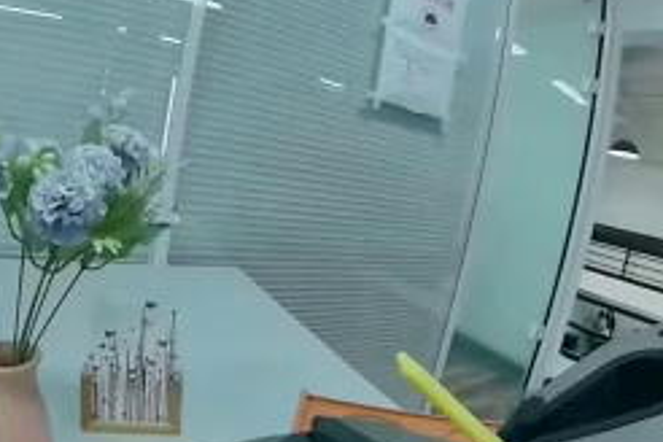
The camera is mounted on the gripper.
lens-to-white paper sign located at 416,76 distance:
123.1cm
